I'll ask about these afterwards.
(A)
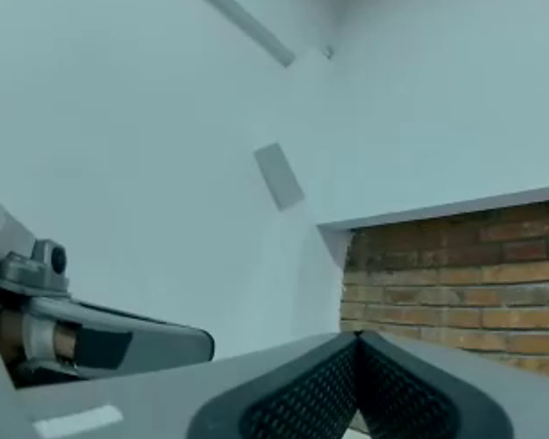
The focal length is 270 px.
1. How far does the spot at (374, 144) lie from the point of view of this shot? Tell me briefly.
About 807 mm from the camera.
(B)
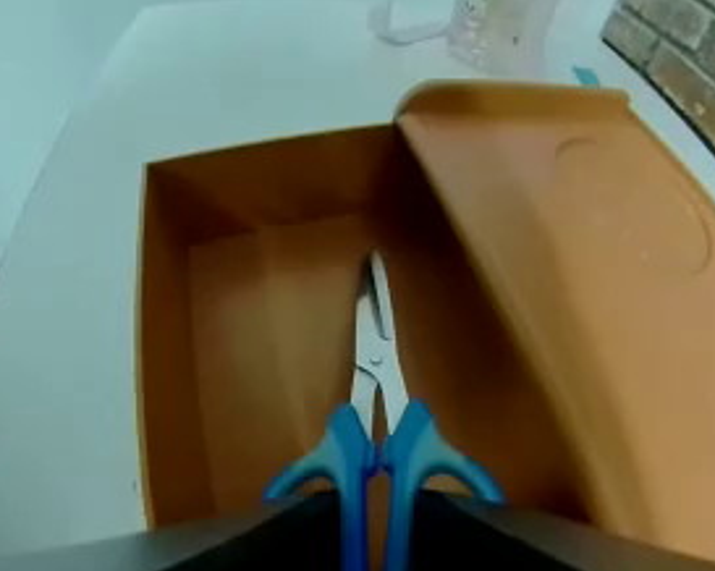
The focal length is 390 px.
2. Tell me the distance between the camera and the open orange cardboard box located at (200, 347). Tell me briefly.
Maybe 168 mm.
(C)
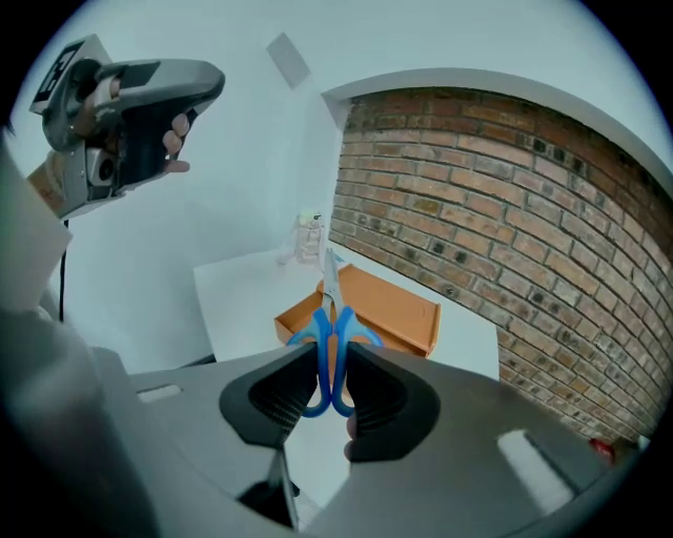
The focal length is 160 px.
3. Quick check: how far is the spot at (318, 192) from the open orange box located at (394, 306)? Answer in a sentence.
The distance is about 581 mm.
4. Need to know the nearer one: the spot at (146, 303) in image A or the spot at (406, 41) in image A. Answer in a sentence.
The spot at (146, 303) in image A sits closer.
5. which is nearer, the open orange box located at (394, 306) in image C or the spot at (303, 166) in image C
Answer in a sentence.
It's the open orange box located at (394, 306) in image C.
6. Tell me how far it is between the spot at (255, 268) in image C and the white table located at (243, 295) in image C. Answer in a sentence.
They're about 137 mm apart.
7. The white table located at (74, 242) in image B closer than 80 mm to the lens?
No
